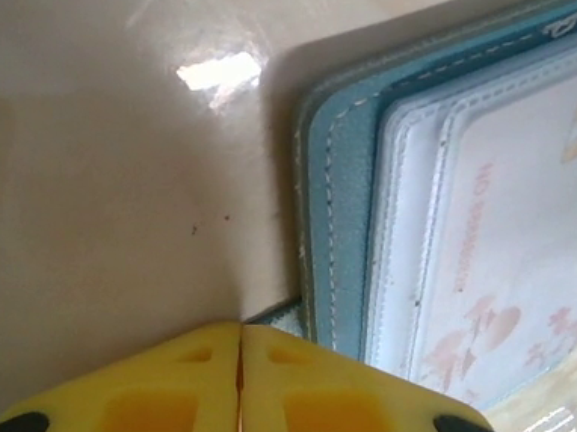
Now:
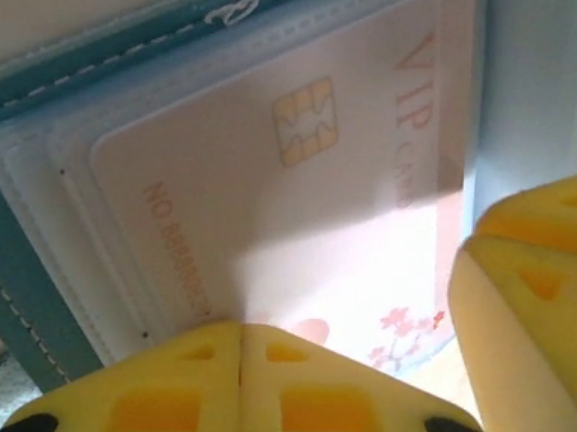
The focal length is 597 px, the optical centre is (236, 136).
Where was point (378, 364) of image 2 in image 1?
[532, 360]
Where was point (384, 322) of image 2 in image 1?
[551, 319]
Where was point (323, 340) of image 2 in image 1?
[511, 328]
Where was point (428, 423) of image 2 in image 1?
on the gripper
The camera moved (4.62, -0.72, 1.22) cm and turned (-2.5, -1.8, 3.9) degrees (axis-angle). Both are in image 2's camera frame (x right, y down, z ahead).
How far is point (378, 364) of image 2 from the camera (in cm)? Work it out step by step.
In image 1: (532, 360)
Lens distortion: small
Without the rotation = (532, 360) rotated by (2.5, 1.8, -3.9) degrees = (565, 313)
Shift in x = 565 - 378 = 187 px
Pixels from centre = 565 - 236 = 329 px
Depth = (focal length × move right - pixels from centre × move ahead) / shift = (597 × 4.62 - 329 × 1.22) / 187 = (2758.14 - 401.38) / 187 = 2356.76 / 187 = 12.6 cm
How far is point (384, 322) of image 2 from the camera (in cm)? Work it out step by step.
In image 1: (551, 319)
Lens distortion: small
Without the rotation = (551, 319) rotated by (2.5, 1.8, -3.9) degrees = (583, 271)
Shift in x = 583 - 384 = 199 px
Pixels from centre = 583 - 236 = 347 px
Depth = (focal length × move right - pixels from centre × move ahead) / shift = (597 × 4.62 - 347 × 1.22) / 199 = (2758.14 - 423.34) / 199 = 2334.8 / 199 = 11.7 cm
